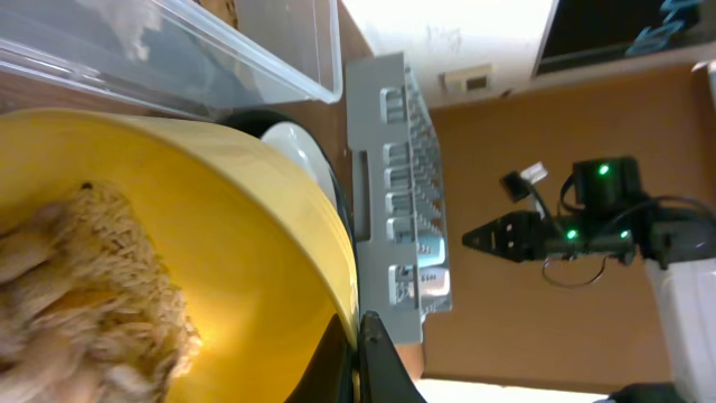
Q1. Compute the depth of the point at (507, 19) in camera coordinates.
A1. Depth: 742 millimeters.

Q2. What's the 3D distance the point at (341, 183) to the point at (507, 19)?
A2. About 515 millimeters, straight-line.

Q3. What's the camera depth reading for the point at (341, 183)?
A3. It's roughly 554 millimeters from the lens.

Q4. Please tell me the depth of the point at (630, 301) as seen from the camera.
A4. Maybe 885 millimeters.

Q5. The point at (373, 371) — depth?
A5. Maybe 64 millimeters.

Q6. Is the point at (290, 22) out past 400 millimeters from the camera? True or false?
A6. False.

